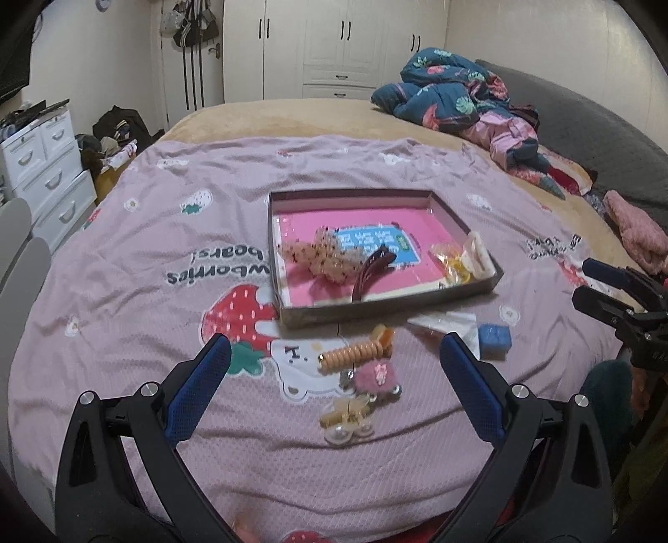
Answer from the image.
In the real scene, the bedspread at column 125, row 267 and the spot at column 299, row 49 are separated by 261.8 centimeters, point to point.
Looking through the camera, the bedspread at column 125, row 267 is about 28.1 centimeters away.
The nearer to the camera, of the spot at column 463, row 301 and the spot at column 248, row 99, is the spot at column 463, row 301.
In this image, the depth of the tray at column 386, row 308 is roughly 27.0 centimeters.
